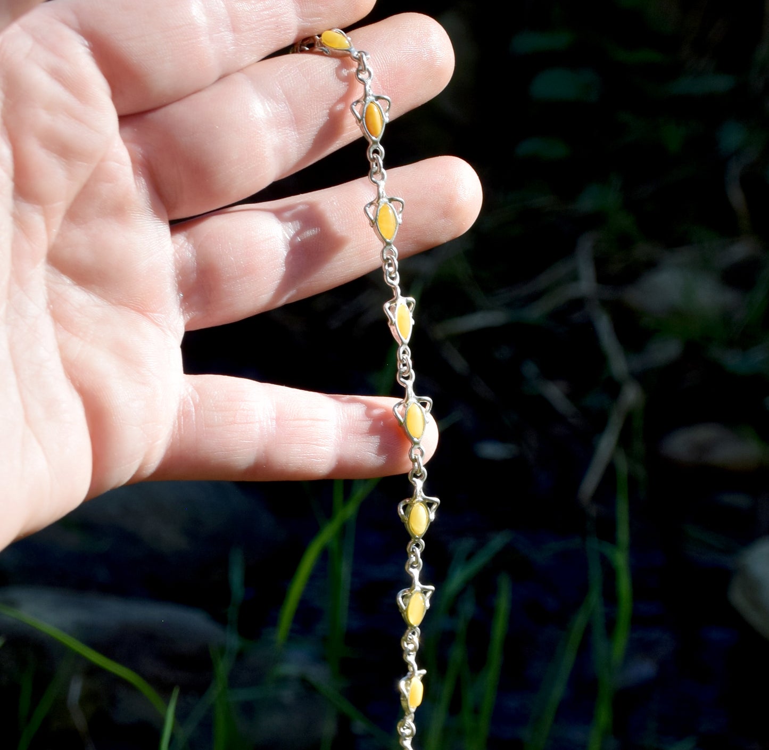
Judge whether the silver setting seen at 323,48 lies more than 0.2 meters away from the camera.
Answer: Yes
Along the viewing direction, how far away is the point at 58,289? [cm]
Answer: Approximately 25.7 centimeters
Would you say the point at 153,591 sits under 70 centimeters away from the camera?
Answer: Yes
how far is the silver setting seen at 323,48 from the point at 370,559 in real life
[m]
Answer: Approximately 0.156 meters
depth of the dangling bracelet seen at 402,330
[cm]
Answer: Approximately 27.1 centimeters
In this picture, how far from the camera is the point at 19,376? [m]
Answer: Approximately 0.250 meters
